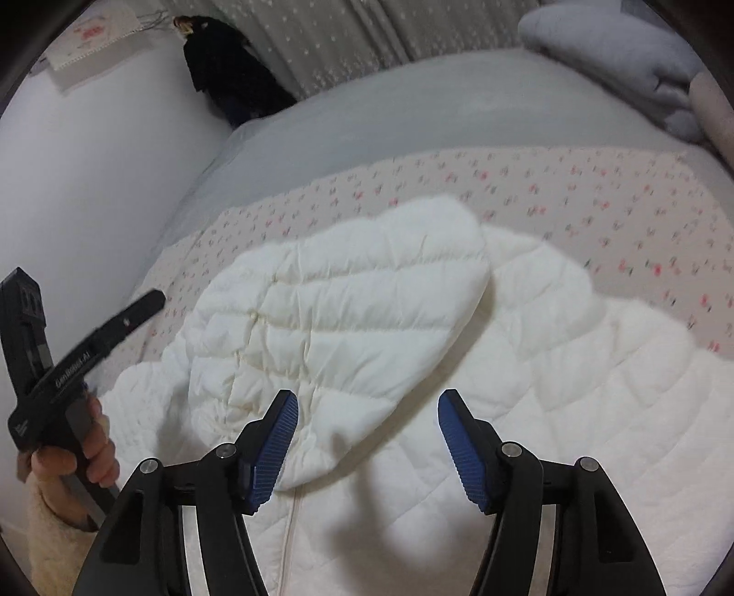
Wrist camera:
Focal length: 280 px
quick check: the spot at (411,364) or the spot at (297,175) closer to cam? Tell me briefly.

Should be the spot at (411,364).

Let me check the distance from the spot at (434,340) to the spot at (564,191). Tell me briefly.

About 8.2 inches.

Length of the straight line joining the spot at (519,399) and the spot at (375,473)? Tell me briefly.

Just about 3.4 inches.

Which is nearer in depth, the spot at (434,340) or the spot at (279,433)? Tell me briefly.

The spot at (279,433), I think.

What depth does the camera see the spot at (519,399) at? Tell me briefly.

I'd estimate 5.1 inches.

What's the distance to the spot at (564,191) from the camera position? Tell me briefly.

Roughly 7.9 inches from the viewpoint.

